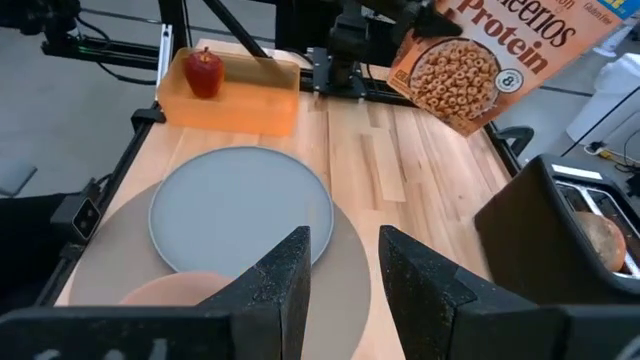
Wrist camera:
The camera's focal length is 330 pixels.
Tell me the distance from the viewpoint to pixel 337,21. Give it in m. 0.652 meters
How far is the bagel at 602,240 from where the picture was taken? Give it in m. 0.369 meters
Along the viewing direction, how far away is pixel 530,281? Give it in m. 0.422 meters
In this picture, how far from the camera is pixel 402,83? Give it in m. 0.593 meters
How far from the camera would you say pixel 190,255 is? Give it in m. 0.425 meters
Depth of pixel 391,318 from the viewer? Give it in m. 0.428 meters
